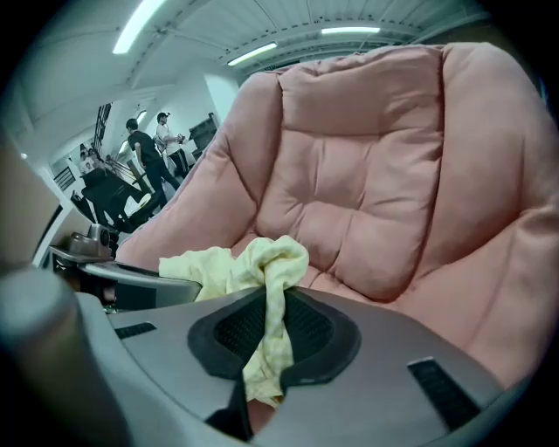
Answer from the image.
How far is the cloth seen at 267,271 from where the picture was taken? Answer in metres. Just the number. 0.100
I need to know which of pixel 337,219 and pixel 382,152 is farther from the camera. pixel 337,219
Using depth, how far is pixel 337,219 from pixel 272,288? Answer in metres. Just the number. 0.195
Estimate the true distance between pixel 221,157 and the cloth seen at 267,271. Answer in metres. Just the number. 0.312
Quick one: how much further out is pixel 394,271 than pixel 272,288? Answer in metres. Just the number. 0.057
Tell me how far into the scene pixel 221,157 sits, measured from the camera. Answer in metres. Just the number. 0.299
